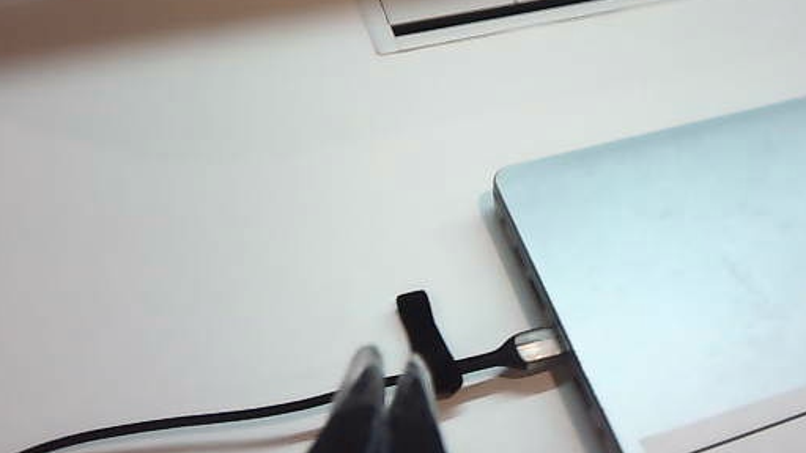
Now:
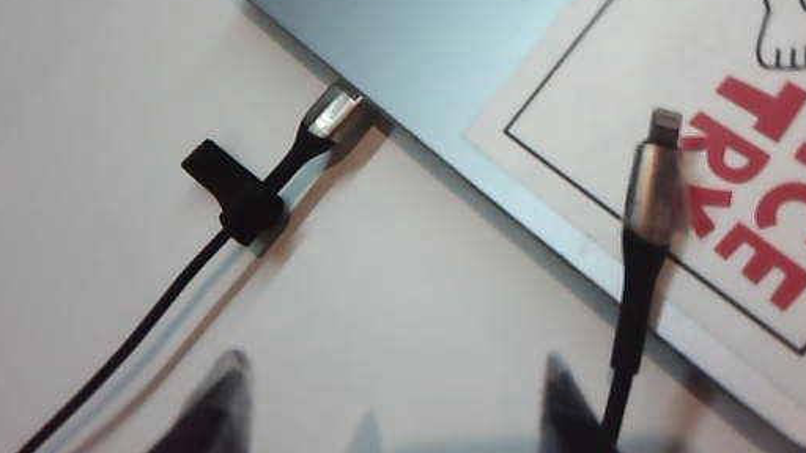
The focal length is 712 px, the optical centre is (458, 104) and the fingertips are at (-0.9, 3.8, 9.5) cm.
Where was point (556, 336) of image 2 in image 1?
out of view
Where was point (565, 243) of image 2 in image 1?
out of view
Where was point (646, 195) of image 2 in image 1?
out of view
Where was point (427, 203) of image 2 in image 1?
out of view
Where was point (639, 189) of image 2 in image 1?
out of view
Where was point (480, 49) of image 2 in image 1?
[676, 390]
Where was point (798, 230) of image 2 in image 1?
out of view
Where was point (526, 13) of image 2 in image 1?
[717, 389]
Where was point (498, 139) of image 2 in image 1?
out of view
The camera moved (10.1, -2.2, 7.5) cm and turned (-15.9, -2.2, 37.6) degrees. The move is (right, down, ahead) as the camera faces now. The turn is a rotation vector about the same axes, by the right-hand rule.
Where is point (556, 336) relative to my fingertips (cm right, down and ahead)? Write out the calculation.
Same point in image 1: out of view, so can't triangulate
Estimated depth ≈ 16.4 cm
Right of the camera = (x - centre x) · depth / focal length = (556 - 458) · 16.4 / 712 = 2.3 cm
Down from the camera = (y - centre y) · depth / focal length = (336 - 104) · 16.4 / 712 = 5.3 cm
From the fingertips = (right, down, depth) - fingertips = (2.3, 5.3, 16.4) - (-0.9, 3.8, 9.5) = (3.2, 1.5, 6.9) cm
Would the fingertips close on that exact spot? no
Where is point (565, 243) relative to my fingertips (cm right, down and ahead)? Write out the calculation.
Same point in image 1: out of view, so can't triangulate
Estimated depth ≈ 14.9 cm
Right of the camera = (x - centre x) · depth / focal length = (565 - 458) · 14.9 / 712 = 2.2 cm
Down from the camera = (y - centre y) · depth / focal length = (243 - 104) · 14.9 / 712 = 2.9 cm
From the fingertips = (right, down, depth) - fingertips = (2.2, 2.9, 14.9) - (-0.9, 3.8, 9.5) = (3.1, -0.9, 5.4) cm
Would the fingertips close on that exact spot? no
